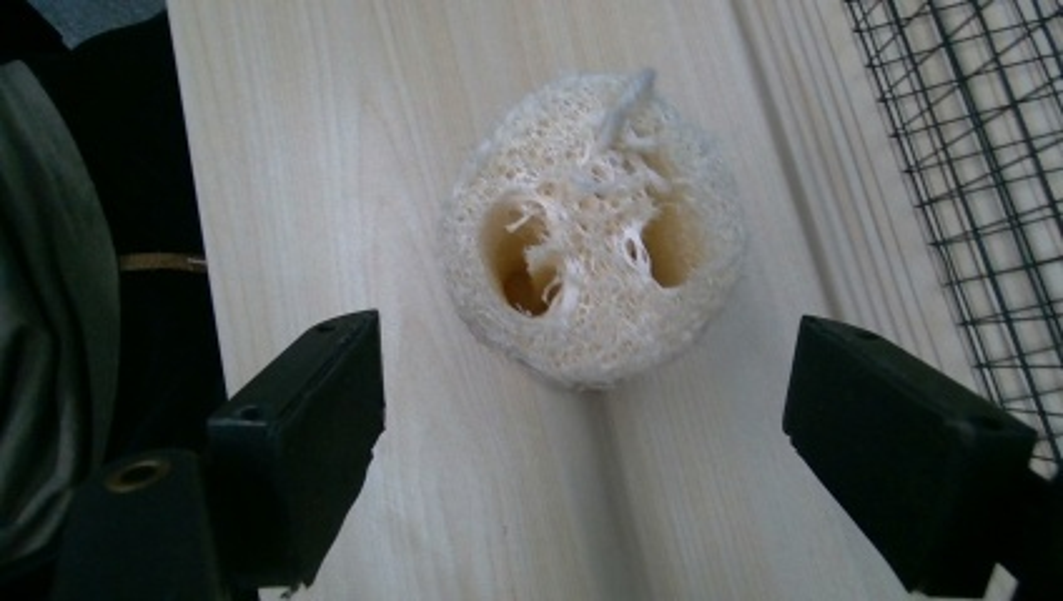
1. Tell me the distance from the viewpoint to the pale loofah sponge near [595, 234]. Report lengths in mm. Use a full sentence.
The range from the camera to the pale loofah sponge near [595, 234] is 107 millimeters.
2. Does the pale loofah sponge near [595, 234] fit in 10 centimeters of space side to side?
Yes.
